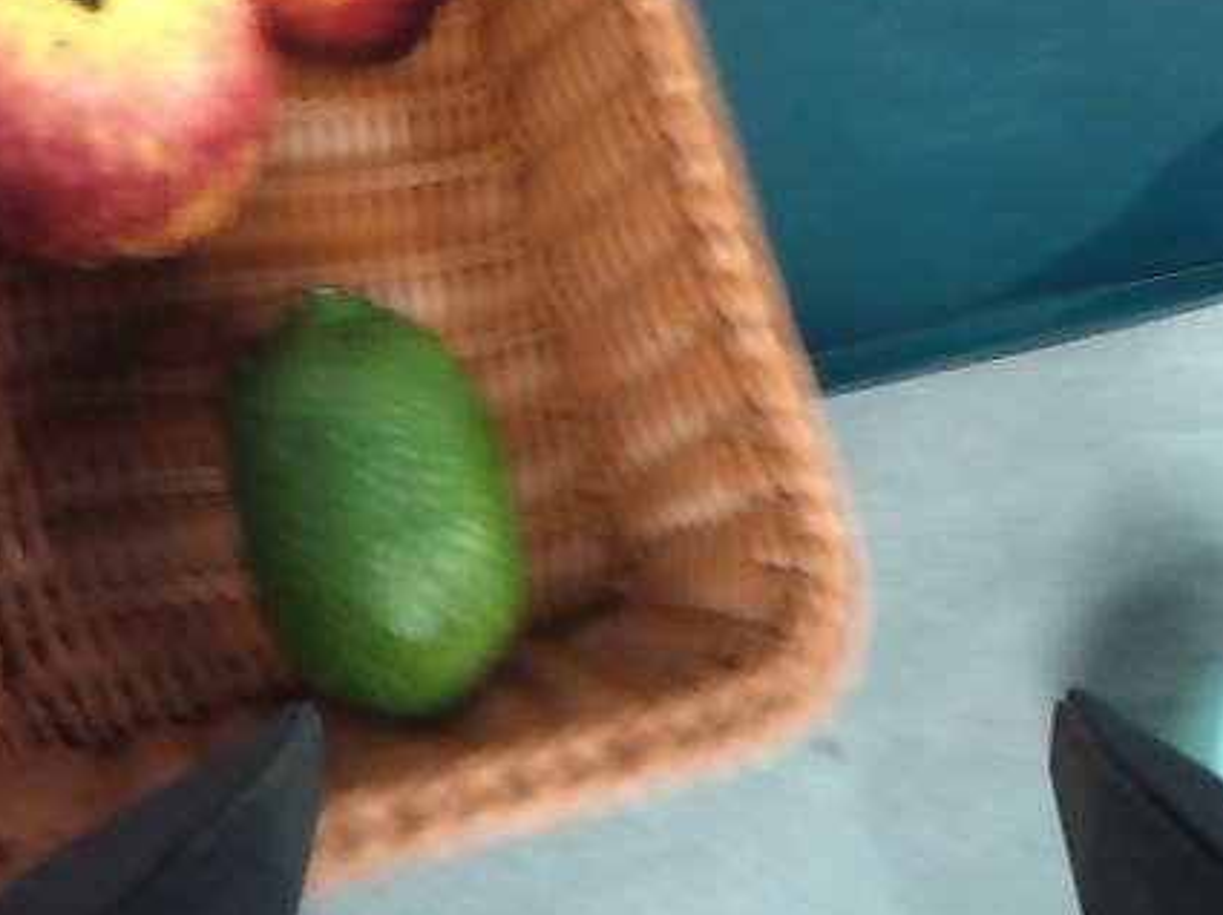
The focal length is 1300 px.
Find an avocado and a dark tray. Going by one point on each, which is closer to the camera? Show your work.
Avocado: pixel (375, 507), depth ≈ 24.1 cm
Dark tray: pixel (988, 93), depth ≈ 39.6 cm
Depths: 24.1 < 39.6
Answer: avocado
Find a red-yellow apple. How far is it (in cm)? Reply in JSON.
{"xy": [70, 61], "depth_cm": 23.4}
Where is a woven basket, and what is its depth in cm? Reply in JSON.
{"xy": [700, 277], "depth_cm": 28.5}
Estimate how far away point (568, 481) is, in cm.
31.4
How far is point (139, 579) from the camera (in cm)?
27.6
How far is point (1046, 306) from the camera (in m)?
0.38
